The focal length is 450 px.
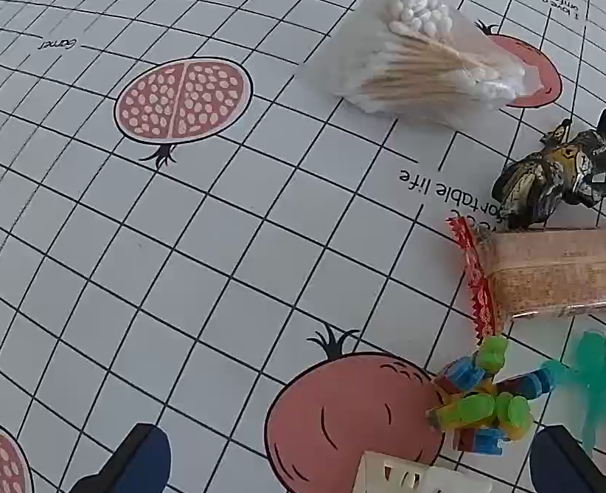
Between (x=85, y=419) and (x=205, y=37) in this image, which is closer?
(x=85, y=419)

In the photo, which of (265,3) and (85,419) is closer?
(85,419)

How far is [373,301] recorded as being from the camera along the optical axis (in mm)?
184

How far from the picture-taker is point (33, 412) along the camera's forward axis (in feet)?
0.565

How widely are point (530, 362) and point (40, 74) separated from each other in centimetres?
30.4

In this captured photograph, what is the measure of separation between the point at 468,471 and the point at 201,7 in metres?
0.280

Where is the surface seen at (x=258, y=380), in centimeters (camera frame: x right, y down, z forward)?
(-1.8, 5.3, 17.6)

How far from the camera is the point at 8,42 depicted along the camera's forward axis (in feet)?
0.791

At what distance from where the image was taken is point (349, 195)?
0.198 meters

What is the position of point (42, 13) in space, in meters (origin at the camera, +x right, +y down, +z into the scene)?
(-0.183, -0.163, 0.249)

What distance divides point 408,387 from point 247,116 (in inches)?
5.62

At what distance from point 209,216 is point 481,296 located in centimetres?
12.0

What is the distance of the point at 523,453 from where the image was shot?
16.4 centimetres

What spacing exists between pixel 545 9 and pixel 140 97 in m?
0.272

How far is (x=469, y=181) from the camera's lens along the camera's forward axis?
0.661ft

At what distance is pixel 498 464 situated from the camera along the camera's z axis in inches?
6.43

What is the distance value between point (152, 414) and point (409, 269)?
0.124 m

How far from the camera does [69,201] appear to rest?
20.0 cm

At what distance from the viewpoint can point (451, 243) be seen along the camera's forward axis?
19.3 centimetres

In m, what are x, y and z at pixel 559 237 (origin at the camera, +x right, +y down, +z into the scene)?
(0.115, -0.006, 0.183)
